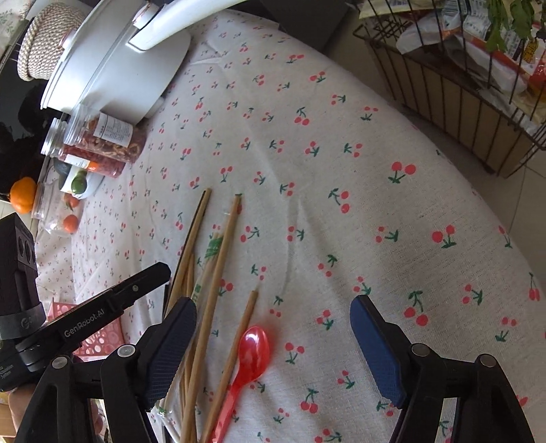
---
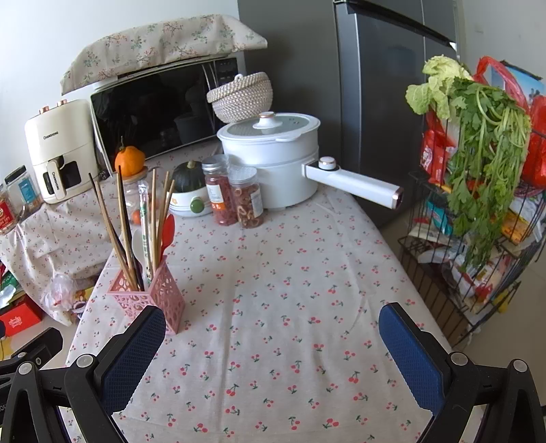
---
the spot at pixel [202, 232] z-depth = 546 millimetres
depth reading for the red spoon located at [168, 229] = 327 millimetres
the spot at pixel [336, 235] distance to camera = 494 millimetres
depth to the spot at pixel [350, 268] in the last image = 419 millimetres
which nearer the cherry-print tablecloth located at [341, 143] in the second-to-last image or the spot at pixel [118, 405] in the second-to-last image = the spot at pixel [118, 405] in the second-to-last image
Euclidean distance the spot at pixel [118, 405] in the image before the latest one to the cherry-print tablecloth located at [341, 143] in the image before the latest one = 172 millimetres
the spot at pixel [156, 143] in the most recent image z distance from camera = 657 millimetres
